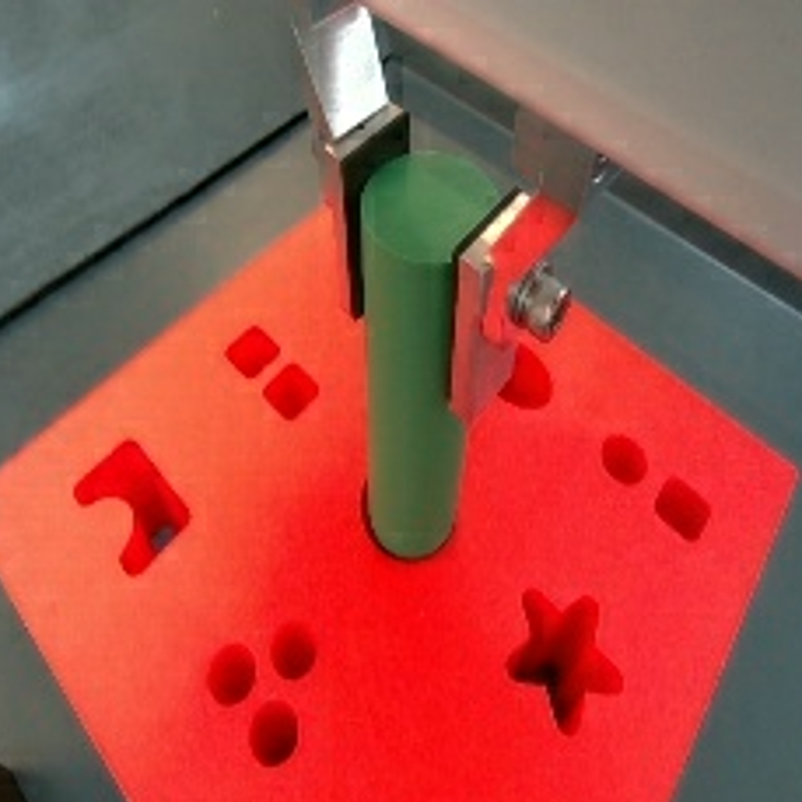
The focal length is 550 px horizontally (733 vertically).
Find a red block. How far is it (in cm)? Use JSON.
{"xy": [278, 702], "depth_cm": 16.9}
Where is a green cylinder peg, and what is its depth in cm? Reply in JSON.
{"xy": [418, 211], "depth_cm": 12.4}
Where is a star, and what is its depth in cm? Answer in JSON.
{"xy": [558, 656], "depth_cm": 20.6}
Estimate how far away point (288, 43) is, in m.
0.397
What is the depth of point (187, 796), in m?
0.155
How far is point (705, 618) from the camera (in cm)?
18.6
